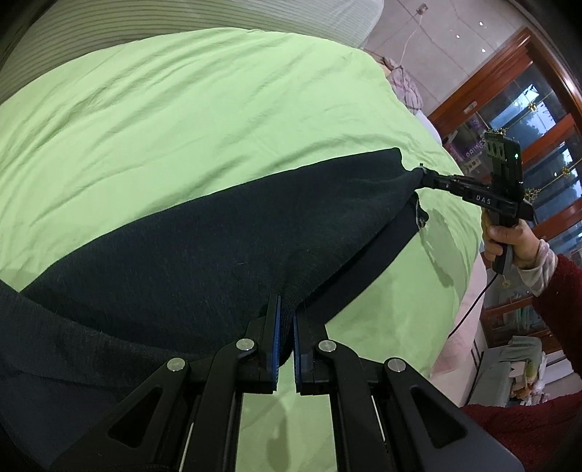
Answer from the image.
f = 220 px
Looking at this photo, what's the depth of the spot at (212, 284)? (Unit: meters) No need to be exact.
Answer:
0.16 m
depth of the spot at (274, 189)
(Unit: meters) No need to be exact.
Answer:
0.20 m
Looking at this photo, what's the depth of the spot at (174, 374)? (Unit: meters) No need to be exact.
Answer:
0.06 m
